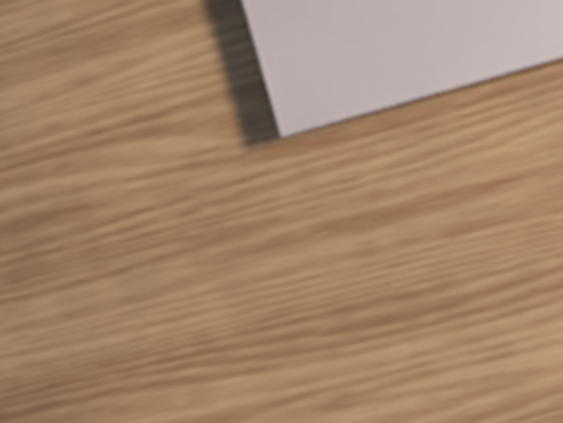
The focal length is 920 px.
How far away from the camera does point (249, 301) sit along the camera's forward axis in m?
0.41

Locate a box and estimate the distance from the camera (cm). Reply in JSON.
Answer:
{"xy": [456, 9], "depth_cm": 35.5}

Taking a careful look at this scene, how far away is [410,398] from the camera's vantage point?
40.8 centimetres

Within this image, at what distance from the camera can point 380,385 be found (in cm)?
40.9

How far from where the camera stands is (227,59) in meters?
0.40

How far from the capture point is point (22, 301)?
42.6 cm

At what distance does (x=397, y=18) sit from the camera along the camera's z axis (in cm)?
35.8

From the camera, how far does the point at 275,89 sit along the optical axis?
36.7 centimetres

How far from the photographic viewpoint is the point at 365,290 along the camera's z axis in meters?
0.41

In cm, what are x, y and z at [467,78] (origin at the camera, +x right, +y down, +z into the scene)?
(7.2, -5.1, 35.7)

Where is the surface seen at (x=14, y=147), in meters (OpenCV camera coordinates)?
(-0.119, -0.028, 0.418)
